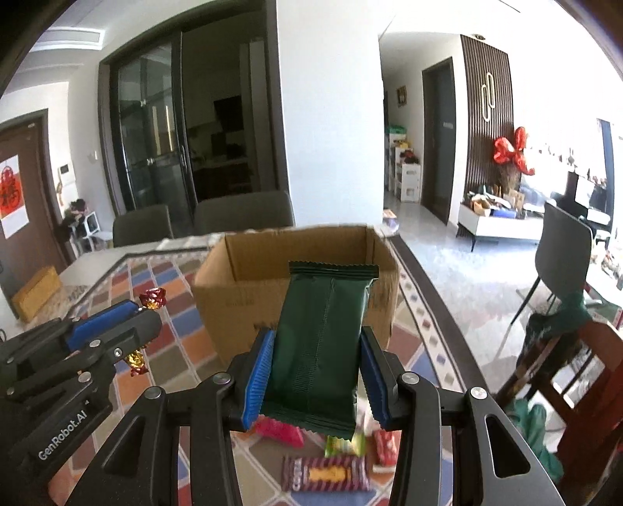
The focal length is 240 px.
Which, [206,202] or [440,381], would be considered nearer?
[440,381]

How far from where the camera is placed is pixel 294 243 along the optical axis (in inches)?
14.57

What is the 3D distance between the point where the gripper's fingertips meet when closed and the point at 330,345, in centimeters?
2.5

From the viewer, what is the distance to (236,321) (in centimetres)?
26.1

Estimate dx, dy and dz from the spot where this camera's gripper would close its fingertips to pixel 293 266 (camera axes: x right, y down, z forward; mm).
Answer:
(-13, -38, 5)

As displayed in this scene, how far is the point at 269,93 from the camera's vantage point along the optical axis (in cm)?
116.2

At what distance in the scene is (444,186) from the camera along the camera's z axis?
2.682 meters

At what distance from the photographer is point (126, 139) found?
4.225ft

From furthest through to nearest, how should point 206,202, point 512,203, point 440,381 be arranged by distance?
point 512,203
point 206,202
point 440,381

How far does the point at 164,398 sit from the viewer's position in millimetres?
60

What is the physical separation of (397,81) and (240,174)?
10.572ft

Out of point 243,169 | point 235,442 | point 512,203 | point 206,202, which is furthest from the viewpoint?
point 243,169

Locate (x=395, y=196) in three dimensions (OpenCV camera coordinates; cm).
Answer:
(133.4, -119.9, 372.2)

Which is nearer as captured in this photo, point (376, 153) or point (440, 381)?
point (440, 381)

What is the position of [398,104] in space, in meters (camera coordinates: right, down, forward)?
(1.503, -2.958, 3.408)

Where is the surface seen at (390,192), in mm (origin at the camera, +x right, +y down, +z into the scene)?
(1323, -1324, 3925)

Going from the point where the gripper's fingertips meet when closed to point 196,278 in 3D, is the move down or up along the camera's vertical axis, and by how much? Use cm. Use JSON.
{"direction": "up", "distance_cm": 2.5}

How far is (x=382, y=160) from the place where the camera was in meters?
1.334

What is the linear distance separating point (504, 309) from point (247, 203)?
178.5cm

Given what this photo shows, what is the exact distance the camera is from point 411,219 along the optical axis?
2828 mm

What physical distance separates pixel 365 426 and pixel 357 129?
1.440 m

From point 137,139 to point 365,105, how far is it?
1711mm

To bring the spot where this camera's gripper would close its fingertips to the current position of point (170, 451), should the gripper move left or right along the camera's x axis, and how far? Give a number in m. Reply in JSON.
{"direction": "left", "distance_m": 0.045}

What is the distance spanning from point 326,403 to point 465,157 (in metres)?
2.697

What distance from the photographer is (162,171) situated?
57.71 inches

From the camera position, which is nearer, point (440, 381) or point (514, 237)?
point (440, 381)

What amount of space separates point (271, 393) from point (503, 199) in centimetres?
268.2
